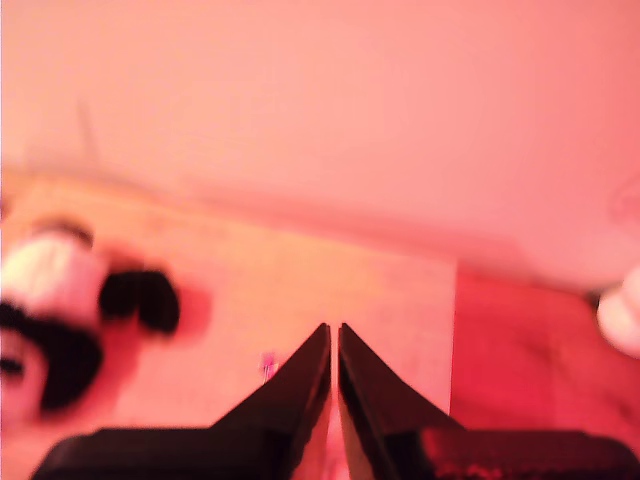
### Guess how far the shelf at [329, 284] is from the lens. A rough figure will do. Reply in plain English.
From where the picture was taken, the shelf at [329, 284] is about 43 cm away.

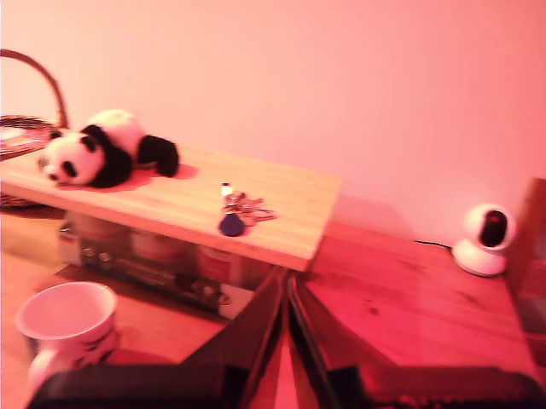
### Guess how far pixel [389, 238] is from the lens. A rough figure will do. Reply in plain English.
From where the picture was taken, pixel [389, 238] is about 78 cm away.

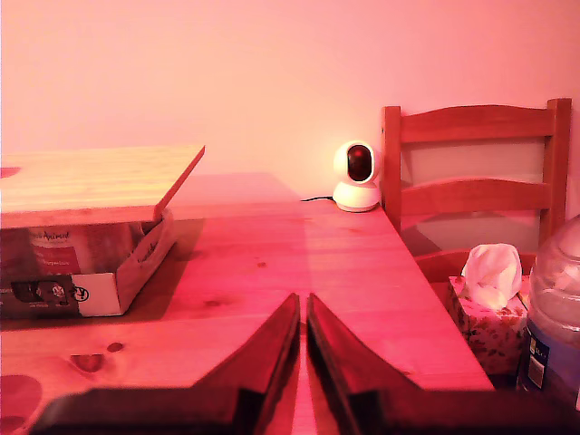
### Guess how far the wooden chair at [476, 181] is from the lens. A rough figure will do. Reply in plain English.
From where the picture was taken, the wooden chair at [476, 181] is about 87 cm away.

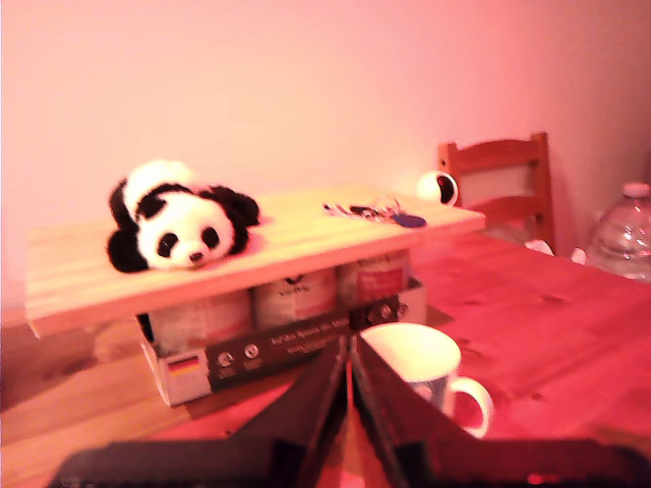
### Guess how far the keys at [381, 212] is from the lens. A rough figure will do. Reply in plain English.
From where the picture was taken, the keys at [381, 212] is about 55 cm away.

